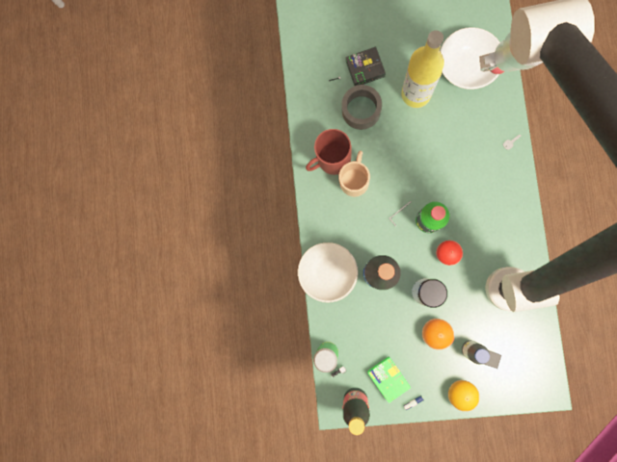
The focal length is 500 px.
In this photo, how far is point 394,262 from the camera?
105.9cm

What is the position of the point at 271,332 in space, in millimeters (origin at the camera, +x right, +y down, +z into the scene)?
(-143, 393, 1937)

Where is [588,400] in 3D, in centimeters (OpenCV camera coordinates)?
(101.4, 61.6, 181.6)

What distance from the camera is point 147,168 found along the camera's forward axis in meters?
2.045

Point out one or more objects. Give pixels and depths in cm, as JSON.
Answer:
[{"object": "mug", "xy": [331, 152], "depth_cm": 129.2}, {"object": "bowl", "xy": [328, 272], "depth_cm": 126.2}, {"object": "bottle", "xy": [356, 410], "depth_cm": 106.1}, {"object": "box", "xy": [388, 379], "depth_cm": 120.2}]

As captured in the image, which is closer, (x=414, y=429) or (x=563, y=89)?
(x=563, y=89)

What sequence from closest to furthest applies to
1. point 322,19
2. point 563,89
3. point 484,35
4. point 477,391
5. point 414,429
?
point 563,89, point 477,391, point 484,35, point 322,19, point 414,429

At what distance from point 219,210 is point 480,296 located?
3.687ft

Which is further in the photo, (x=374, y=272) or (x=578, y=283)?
(x=374, y=272)

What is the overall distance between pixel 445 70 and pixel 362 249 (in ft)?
1.644

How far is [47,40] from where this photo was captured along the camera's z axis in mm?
2139

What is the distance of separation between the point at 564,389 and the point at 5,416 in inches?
79.38

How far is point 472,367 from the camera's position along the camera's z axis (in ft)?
3.983

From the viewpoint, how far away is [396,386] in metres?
1.199

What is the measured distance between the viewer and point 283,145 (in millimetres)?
2006

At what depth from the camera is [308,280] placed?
4.112ft

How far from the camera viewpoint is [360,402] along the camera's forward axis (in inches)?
42.90

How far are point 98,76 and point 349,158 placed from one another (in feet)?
4.607
